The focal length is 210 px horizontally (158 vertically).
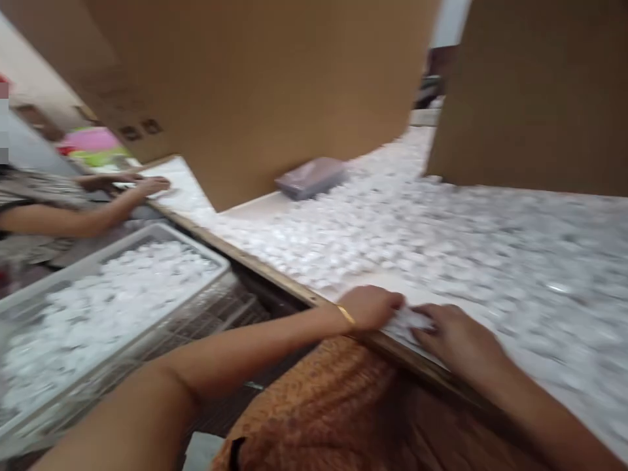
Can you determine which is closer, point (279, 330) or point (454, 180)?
point (279, 330)

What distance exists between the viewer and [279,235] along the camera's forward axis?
50.5 centimetres

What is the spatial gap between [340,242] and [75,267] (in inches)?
32.51

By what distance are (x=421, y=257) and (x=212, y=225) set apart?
508 mm

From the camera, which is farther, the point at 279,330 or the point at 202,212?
the point at 202,212

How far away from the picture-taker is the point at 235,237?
50.6 cm

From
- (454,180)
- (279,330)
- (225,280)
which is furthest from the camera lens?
(454,180)

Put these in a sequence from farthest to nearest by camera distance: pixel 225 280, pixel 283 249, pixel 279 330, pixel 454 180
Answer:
pixel 454 180
pixel 225 280
pixel 283 249
pixel 279 330

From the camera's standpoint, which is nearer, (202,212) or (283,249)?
(283,249)

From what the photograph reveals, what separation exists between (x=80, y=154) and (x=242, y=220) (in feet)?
4.691

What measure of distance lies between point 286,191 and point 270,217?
4.72 inches

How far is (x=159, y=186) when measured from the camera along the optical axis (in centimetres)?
66.3

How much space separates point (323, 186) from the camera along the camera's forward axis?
25.27 inches

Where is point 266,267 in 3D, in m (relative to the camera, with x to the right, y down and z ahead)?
(-0.099, 0.090, 0.422)

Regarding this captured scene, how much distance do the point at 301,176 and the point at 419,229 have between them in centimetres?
36.1

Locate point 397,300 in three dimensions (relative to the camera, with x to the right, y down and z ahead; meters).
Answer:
(0.118, 0.126, 0.337)

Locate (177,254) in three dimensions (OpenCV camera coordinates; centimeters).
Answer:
(-46.4, 8.6, 63.5)

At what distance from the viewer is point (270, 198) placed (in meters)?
0.628

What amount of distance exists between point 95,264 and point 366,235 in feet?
2.767

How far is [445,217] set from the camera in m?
0.514

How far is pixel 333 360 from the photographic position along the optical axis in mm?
431

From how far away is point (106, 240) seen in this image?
2.187 ft

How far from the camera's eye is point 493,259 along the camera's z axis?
449 mm
